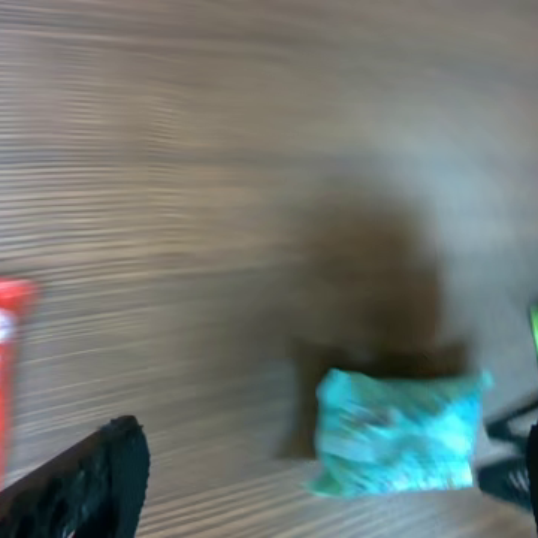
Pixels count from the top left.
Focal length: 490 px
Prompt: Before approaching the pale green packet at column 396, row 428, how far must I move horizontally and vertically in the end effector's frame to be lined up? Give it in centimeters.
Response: 3.3 right and 13.5 down

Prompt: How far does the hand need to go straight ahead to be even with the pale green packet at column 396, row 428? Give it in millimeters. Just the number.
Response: 143

